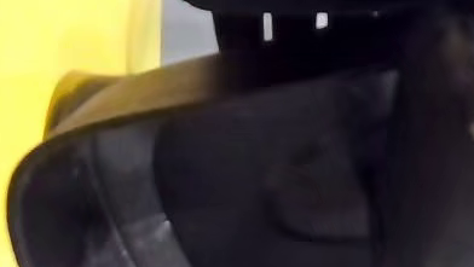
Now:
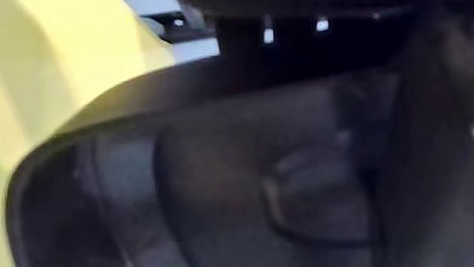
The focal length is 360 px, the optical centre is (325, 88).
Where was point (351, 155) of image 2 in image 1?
moved
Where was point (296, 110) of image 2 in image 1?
moved
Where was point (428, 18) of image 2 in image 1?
on the gripper
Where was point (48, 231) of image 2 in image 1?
on the gripper
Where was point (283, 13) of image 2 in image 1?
on the gripper
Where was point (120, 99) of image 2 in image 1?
on the gripper
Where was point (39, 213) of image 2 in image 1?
on the gripper
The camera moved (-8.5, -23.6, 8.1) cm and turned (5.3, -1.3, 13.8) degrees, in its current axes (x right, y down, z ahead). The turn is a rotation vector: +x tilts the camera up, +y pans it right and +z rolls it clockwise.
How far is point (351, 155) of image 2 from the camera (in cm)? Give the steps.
Match in image 1: it moved, so can't triangulate
Depth ≈ 11.4 cm
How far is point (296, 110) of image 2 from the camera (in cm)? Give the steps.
Match in image 1: it moved, so can't triangulate
Depth ≈ 10.6 cm
